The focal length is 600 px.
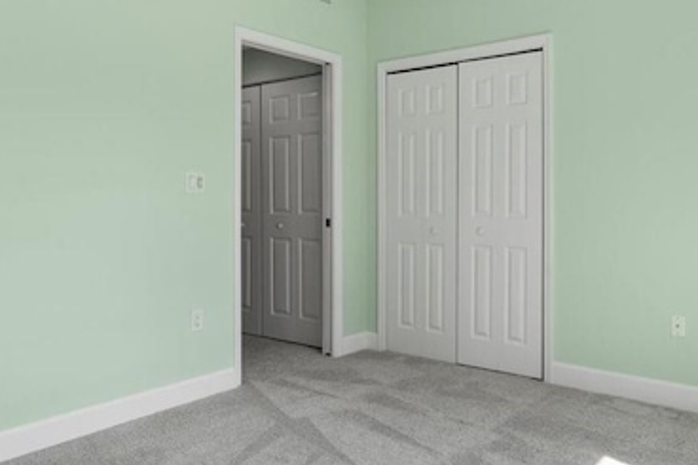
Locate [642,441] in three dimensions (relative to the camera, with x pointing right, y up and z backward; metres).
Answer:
(1.42, -1.00, -2.82)

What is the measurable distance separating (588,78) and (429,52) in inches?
47.8

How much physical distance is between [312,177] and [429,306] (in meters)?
1.37

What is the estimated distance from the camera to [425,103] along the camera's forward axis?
4.31m

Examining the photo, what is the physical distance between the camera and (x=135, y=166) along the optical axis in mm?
3300

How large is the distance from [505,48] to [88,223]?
271 centimetres

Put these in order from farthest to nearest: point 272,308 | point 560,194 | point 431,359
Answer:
point 272,308, point 431,359, point 560,194

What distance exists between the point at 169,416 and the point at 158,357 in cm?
32

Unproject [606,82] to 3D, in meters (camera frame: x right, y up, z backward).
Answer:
(1.55, 0.90, -3.44)

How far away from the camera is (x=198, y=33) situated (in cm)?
354

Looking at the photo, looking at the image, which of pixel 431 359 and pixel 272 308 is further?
pixel 272 308

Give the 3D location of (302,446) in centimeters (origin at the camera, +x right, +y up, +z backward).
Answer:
(-21, -100, -290)

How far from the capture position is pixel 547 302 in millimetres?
3747

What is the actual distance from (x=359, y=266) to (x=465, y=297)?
0.91 m

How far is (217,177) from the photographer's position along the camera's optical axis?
3.70 m

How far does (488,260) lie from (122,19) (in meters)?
2.63

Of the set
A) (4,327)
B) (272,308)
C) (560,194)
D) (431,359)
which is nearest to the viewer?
(4,327)

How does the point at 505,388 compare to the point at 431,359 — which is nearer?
the point at 505,388

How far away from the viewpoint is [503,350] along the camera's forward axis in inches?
157

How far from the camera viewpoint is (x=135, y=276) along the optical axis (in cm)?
335

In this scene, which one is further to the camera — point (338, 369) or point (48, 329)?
point (338, 369)

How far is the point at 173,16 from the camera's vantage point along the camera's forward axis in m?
3.41

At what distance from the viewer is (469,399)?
138 inches
